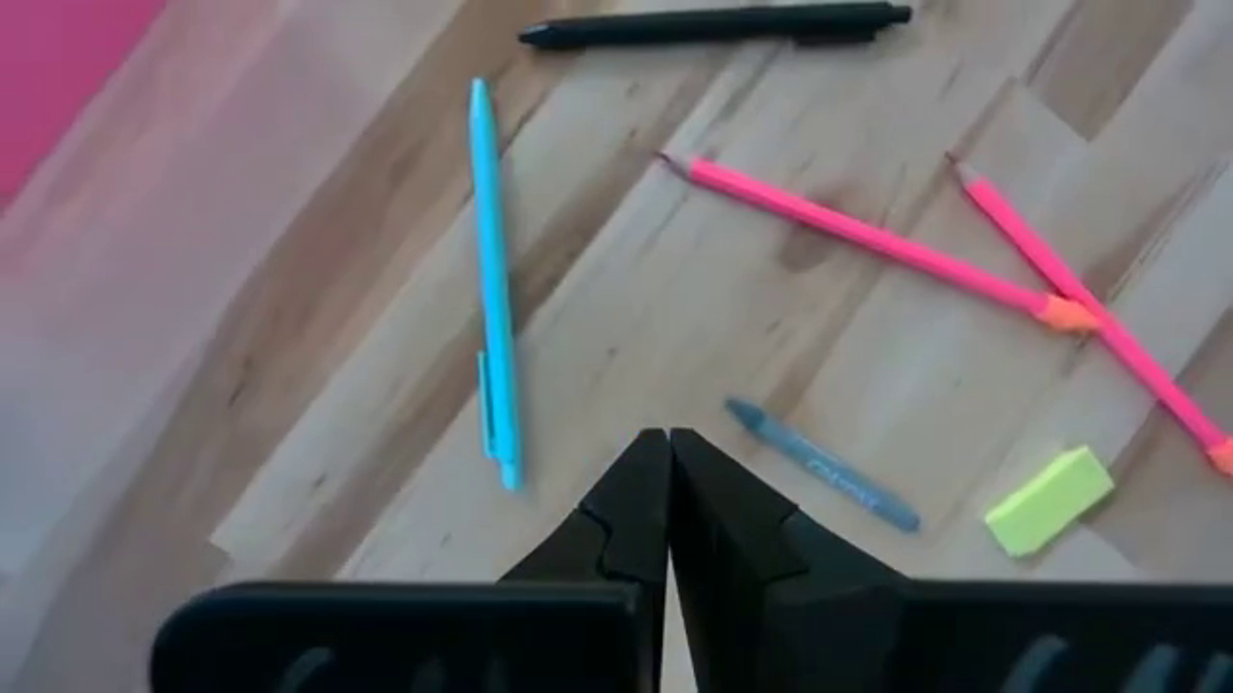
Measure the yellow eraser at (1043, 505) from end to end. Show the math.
Actual size ~ 5.2 cm
Edge pixels: (998, 542), (1101, 461)
Size in the image = sqrt((1101 - 998)**2 + (542 - 461)**2) = 131 px
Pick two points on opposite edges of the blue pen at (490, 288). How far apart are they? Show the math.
Actual size ~ 14.8 cm
Edge pixels: (474, 78), (506, 488)
Size in the image = sqrt((506 - 474)**2 + (488 - 78)**2) = 411 px
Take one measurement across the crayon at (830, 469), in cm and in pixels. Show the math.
Actual size ~ 9.2 cm
Edge pixels: (725, 403), (920, 526)
Size in the image = sqrt((920 - 725)**2 + (526 - 403)**2) = 231 px
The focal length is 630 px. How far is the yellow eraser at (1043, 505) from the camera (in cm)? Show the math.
Distance = focal length * actual size / size in the image = 630 * 5.2 / 131 = 25.0 cm
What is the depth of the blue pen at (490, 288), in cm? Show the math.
Distance = focal length * actual size / size in the image = 630 * 14.8 / 411 = 22.7 cm
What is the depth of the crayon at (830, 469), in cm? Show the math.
Distance = focal length * actual size / size in the image = 630 * 9.2 / 231 = 25.1 cm
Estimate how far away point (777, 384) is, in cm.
23.7
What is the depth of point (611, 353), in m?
0.231
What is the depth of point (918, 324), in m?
0.241
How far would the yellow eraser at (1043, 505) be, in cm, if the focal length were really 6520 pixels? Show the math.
Distance = focal length * actual size / size in the image = 6520 * 5.2 / 131 = 258.8 cm
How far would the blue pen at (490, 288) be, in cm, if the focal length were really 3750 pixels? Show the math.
Distance = focal length * actual size / size in the image = 3750 * 14.8 / 411 = 135.0 cm
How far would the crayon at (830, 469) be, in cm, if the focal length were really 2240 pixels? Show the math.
Distance = focal length * actual size / size in the image = 2240 * 9.2 / 231 = 89.2 cm
